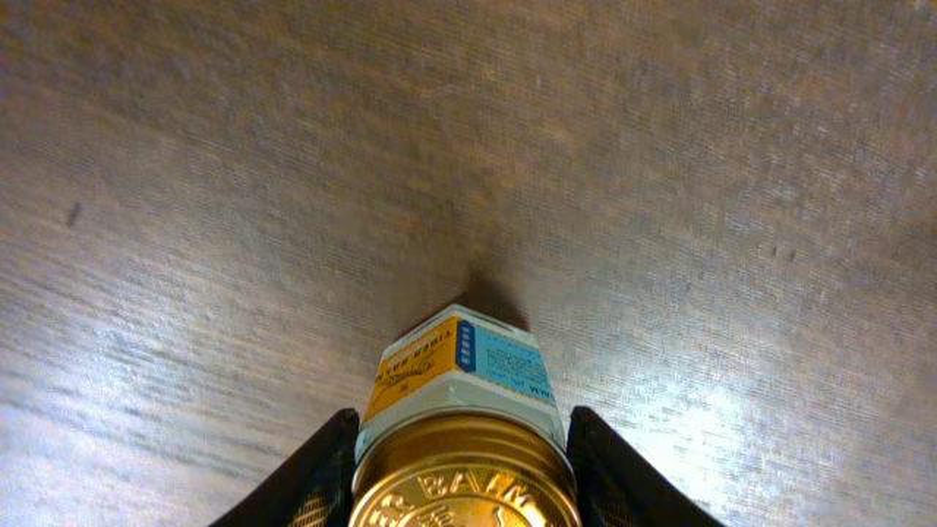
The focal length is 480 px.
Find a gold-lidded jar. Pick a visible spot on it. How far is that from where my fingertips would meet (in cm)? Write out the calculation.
Where the fingertips would meet: pixel (465, 432), depth ≈ 9.5 cm
Gold-lidded jar: pixel (463, 469), depth ≈ 7.0 cm
Ahead = object depth − fingertip depth = 7.0 − 9.5 = -2.5 cm
Right of the fingertips ≈ 0.0 cm
Down from the fingertips ≈ -0.4 cm
Straight-line distance = √(ahead² + right² + down²) = √((-2.5)² + 0.0² + (-0.4)²) = 2.5 cm
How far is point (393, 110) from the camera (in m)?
0.105
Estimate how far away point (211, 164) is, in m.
0.109
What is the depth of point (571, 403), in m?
0.131
